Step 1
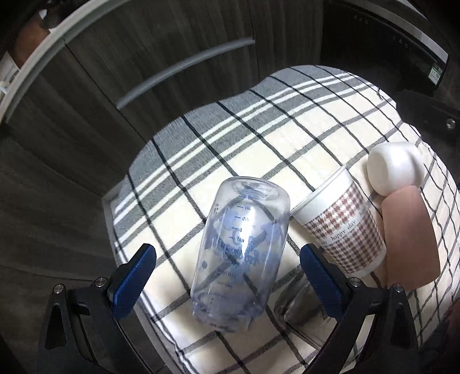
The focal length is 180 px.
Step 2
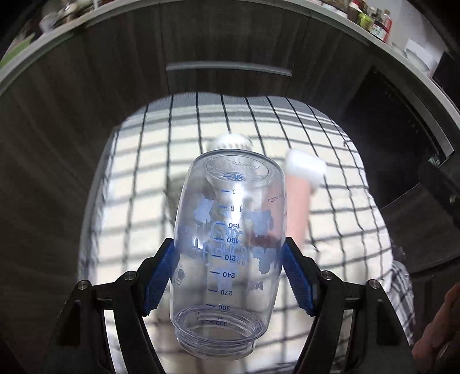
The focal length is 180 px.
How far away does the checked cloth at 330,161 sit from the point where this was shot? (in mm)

~337 millimeters

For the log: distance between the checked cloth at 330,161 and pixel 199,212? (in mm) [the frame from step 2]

~353 millimeters

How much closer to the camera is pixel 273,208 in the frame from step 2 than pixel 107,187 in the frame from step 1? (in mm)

640 millimeters

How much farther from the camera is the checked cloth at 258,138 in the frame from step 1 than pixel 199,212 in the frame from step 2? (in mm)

138 millimeters

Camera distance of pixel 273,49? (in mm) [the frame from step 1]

~569 millimeters

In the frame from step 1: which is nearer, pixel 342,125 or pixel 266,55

pixel 342,125

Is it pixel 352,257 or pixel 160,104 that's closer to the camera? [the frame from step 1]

pixel 352,257

